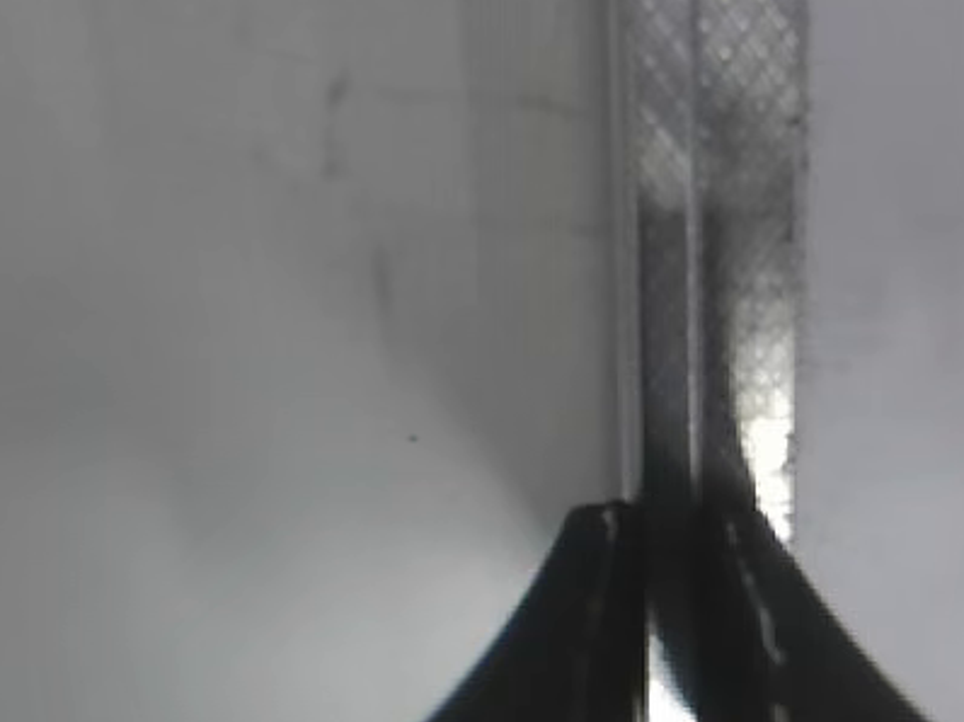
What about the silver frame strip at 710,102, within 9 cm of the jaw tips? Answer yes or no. yes
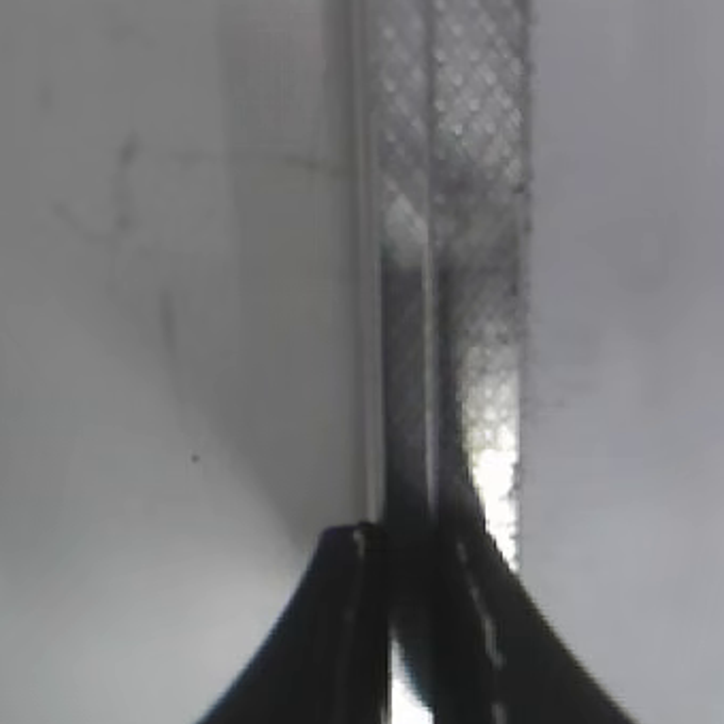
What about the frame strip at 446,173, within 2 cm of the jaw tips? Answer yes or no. no
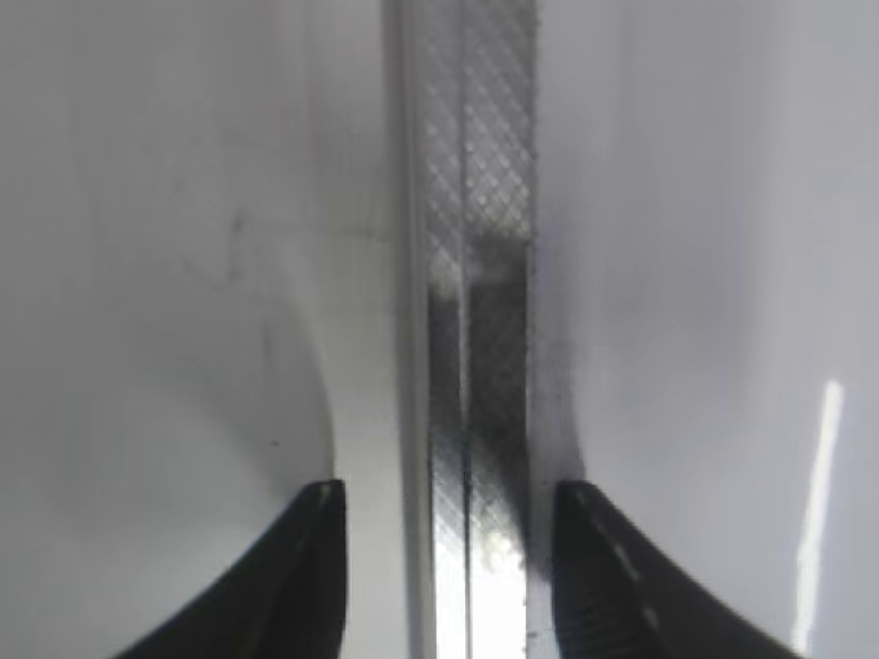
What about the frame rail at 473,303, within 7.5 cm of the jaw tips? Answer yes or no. yes
